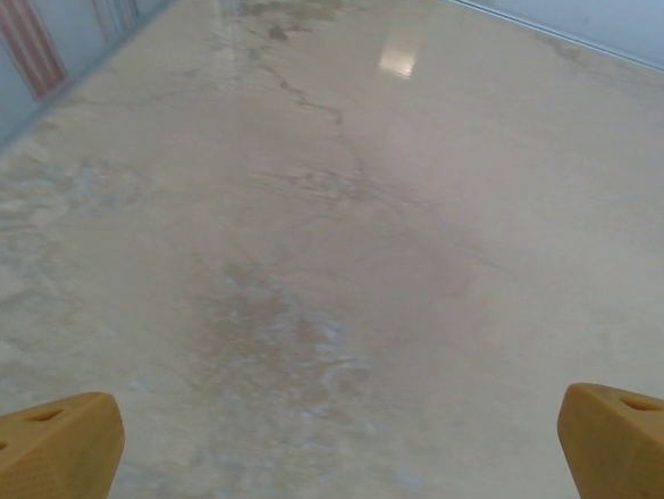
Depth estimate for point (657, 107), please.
0.36 m.
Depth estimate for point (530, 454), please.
0.21 m.
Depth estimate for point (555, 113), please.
0.34 m.
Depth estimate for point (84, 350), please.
0.21 m.
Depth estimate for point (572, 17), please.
0.44 m.
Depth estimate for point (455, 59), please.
0.36 m.
